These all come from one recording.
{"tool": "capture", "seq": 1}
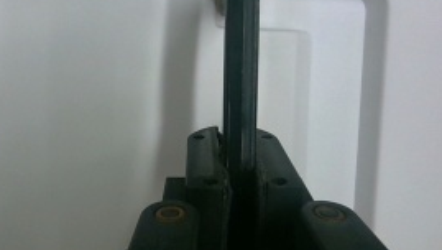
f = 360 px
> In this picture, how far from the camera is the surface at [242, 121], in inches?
3 inches.
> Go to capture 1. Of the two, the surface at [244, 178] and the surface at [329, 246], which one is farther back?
The surface at [244, 178].
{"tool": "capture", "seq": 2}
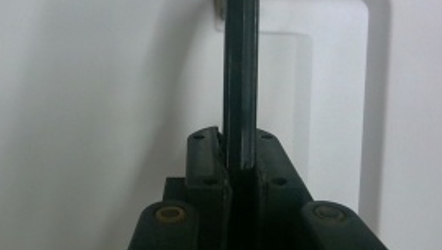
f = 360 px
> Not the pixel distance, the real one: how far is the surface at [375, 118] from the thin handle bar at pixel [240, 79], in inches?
5 inches.
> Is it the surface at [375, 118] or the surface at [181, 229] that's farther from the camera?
The surface at [375, 118].
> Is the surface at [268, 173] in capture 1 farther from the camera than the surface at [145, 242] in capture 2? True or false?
True.
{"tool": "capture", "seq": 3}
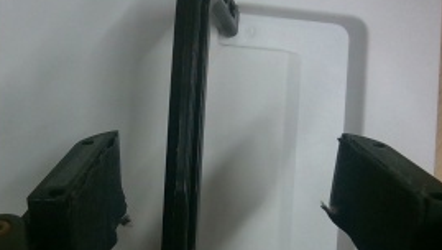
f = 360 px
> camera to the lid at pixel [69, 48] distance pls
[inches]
5 inches.
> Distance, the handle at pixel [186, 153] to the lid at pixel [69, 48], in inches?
3 inches.
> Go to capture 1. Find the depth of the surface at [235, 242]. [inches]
3 inches.
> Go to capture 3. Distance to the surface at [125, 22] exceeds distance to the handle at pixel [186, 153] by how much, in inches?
2 inches.
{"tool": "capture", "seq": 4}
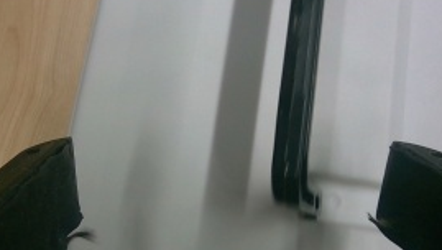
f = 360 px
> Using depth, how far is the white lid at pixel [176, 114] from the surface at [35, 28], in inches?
8 inches.
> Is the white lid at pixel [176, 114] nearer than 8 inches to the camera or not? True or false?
True.
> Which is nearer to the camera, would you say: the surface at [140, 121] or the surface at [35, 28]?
The surface at [140, 121].
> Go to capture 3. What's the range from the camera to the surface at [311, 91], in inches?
6 inches.
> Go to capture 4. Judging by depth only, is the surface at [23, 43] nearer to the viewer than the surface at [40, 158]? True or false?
False.
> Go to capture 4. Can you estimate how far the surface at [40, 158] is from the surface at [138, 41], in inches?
3 inches.
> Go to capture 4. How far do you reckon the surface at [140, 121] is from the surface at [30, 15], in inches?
8 inches.
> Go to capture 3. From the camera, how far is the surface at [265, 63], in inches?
6 inches.
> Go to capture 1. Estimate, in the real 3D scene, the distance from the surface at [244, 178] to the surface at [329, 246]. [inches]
1 inch.
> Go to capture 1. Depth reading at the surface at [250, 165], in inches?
3 inches.
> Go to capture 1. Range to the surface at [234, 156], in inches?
3 inches.
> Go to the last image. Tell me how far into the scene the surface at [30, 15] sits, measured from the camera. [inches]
11 inches.
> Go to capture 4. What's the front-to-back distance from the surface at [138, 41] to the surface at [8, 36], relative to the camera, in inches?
5 inches.
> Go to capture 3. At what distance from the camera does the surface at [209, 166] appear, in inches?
6 inches.
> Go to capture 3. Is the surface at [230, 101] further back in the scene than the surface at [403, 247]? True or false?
True.
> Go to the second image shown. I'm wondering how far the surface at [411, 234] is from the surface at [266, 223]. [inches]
6 inches.
